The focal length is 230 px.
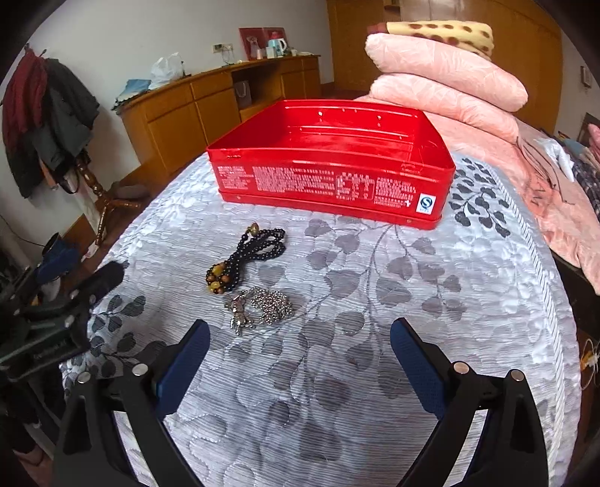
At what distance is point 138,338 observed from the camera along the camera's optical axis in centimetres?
15.1

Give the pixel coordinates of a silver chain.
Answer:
(263, 305)

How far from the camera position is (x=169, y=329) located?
15.8 cm

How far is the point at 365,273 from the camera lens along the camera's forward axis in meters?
0.178

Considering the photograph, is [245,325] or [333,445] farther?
[245,325]

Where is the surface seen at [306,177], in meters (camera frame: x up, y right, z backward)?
(0.071, 0.007, -0.202)

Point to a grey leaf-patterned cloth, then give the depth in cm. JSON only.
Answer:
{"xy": [356, 300], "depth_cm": 16.3}

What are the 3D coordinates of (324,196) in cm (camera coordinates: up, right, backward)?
(5.6, 2.3, -21.3)

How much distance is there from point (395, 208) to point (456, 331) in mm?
120

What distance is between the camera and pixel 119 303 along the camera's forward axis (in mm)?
177

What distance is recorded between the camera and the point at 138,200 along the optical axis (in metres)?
1.285

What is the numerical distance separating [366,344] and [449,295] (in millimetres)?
80

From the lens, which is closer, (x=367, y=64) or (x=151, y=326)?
(x=151, y=326)

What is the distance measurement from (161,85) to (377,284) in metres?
1.759

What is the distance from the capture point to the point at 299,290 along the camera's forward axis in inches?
6.84

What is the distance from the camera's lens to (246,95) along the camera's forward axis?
1.578 metres

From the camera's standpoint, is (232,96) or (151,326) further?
(232,96)

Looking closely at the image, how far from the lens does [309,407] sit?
0.118 meters

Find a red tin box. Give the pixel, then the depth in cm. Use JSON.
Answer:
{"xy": [330, 176], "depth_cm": 19.4}

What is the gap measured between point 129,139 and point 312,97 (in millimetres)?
2052
